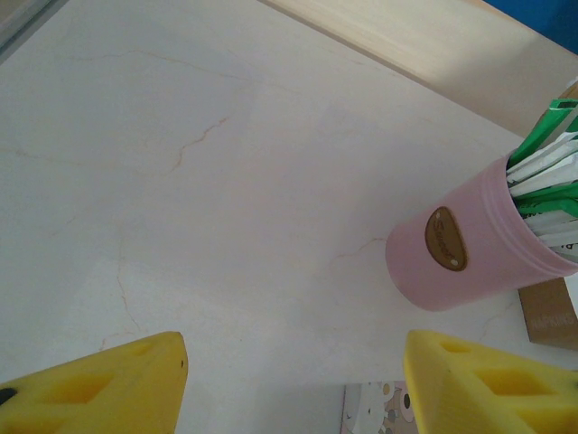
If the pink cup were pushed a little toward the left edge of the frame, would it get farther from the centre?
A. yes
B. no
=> B
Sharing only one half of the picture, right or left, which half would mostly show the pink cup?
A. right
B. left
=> A
